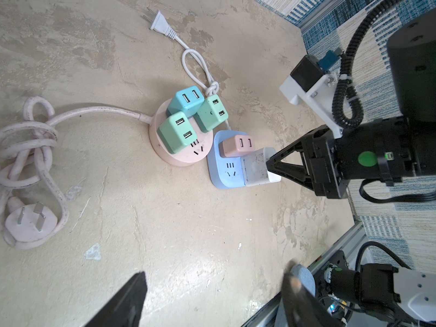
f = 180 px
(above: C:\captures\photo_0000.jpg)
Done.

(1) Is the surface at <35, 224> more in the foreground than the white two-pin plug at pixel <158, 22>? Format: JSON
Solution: {"result": true}
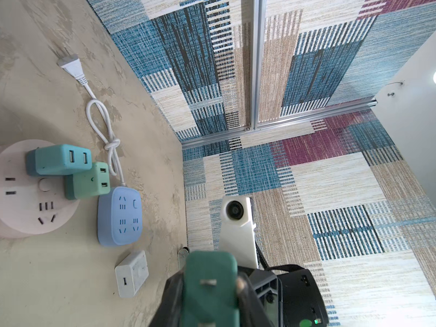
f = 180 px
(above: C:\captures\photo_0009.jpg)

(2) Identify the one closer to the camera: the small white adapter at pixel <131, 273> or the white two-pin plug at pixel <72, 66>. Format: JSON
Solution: {"result": "white two-pin plug"}
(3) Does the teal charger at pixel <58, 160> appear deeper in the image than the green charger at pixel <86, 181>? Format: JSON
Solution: {"result": false}
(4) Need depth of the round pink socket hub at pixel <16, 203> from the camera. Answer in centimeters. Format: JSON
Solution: {"result_cm": 17.5}
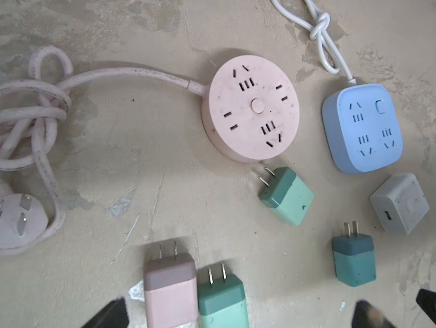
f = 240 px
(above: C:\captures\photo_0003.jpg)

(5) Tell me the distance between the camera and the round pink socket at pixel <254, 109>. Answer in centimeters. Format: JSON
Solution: {"result_cm": 23.2}
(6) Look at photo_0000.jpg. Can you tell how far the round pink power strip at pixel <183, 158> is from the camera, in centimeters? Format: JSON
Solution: {"result_cm": 27.2}
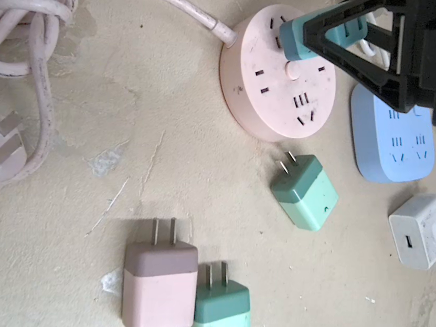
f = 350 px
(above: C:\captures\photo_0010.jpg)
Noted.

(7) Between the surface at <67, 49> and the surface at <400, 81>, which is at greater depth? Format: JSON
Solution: {"result": "surface at <67, 49>"}
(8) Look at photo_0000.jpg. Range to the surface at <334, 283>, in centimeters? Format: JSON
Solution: {"result_cm": 42.0}
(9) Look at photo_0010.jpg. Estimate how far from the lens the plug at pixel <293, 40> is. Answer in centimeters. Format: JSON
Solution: {"result_cm": 24.3}
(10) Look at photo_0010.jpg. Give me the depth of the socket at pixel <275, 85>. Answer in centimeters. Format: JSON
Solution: {"result_cm": 26.2}
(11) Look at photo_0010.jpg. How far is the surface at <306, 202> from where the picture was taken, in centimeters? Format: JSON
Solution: {"result_cm": 27.7}
